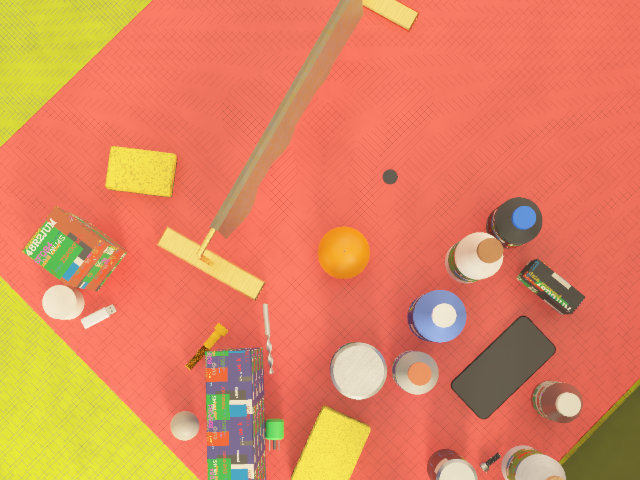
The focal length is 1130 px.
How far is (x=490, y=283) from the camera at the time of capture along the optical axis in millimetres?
1592

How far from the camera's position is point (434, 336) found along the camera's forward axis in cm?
146.2

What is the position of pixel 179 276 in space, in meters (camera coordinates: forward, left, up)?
(1.593, 0.198, -0.051)

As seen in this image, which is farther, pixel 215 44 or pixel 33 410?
pixel 33 410

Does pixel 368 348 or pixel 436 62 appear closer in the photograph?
pixel 368 348

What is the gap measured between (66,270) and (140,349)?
231 mm

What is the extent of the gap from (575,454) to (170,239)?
1152 mm

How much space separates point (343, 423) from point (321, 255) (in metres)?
0.230

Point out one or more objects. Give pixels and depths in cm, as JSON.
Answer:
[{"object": "bottle", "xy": [415, 372], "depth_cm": 145.5}, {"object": "cylinder", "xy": [63, 302], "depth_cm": 153.7}]

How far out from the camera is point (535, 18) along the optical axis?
1.624m

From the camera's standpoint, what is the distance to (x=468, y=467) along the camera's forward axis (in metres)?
1.439

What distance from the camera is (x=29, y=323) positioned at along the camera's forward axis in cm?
239.1

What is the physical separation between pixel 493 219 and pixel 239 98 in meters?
0.400

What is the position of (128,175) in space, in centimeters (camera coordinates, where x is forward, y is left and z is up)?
(157.9, 26.8, 9.0)

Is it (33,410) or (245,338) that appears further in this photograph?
(33,410)

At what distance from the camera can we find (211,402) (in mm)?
1296

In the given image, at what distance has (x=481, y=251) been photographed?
136.4 centimetres

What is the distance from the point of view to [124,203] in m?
1.602
